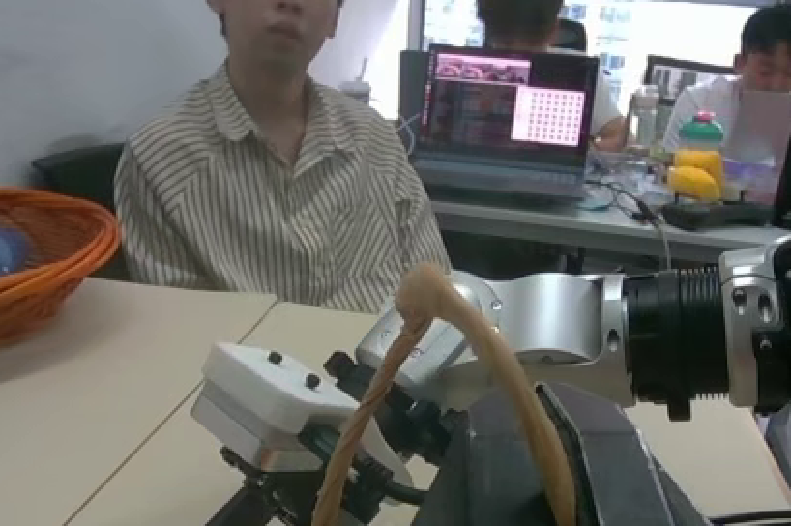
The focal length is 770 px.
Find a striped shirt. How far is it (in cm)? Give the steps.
Position in the image: (327, 231)
Edges: (121, 166), (430, 207)
Size in the image = sqrt((430 - 121)^2 + (207 - 166)^2) = 312 px
Physical size ≈ 39.1 cm
Depth = focal length * physical size / size in the image = 770 * 39.1 / 312 = 96.5 cm
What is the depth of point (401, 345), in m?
0.108
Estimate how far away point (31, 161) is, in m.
0.950
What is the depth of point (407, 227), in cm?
103.2
